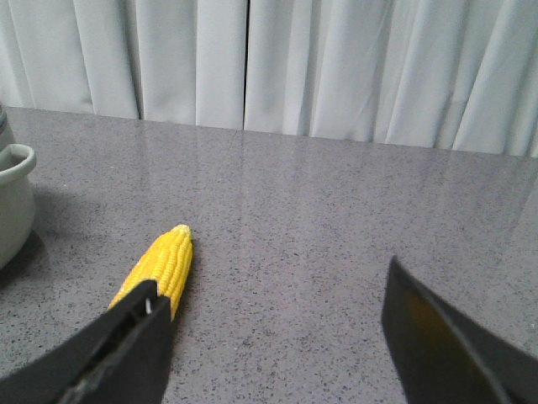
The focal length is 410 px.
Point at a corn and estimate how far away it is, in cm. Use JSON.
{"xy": [165, 264], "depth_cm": 37.3}
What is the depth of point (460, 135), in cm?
76.9
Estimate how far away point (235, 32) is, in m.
0.704
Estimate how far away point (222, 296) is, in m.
0.407
